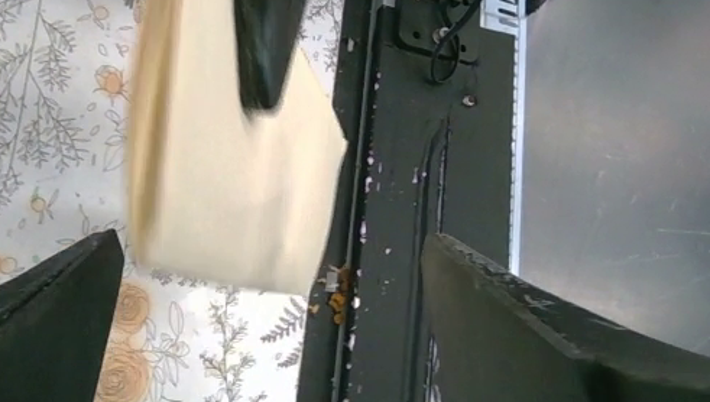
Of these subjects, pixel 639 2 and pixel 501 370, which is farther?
pixel 639 2

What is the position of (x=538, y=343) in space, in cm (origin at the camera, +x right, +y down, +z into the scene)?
(2.4, 1.9, 8.9)

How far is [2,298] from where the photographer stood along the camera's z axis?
94 millimetres

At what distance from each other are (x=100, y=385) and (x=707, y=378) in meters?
0.349

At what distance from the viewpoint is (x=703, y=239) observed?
56.8 cm

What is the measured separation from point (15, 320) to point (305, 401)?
1.112ft

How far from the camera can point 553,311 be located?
0.100 metres

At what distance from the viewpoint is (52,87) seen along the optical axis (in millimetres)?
366

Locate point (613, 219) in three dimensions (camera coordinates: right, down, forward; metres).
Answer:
(0.205, 0.014, 0.530)

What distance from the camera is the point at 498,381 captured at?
0.344 ft

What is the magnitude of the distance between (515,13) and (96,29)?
33.5cm

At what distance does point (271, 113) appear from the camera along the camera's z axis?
112 mm

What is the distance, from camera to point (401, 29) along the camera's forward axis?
46.9 centimetres

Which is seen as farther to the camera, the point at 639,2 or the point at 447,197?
the point at 639,2

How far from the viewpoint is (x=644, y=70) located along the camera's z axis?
0.575m

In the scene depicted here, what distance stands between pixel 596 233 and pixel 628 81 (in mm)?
144

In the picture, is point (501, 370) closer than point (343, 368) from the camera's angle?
Yes
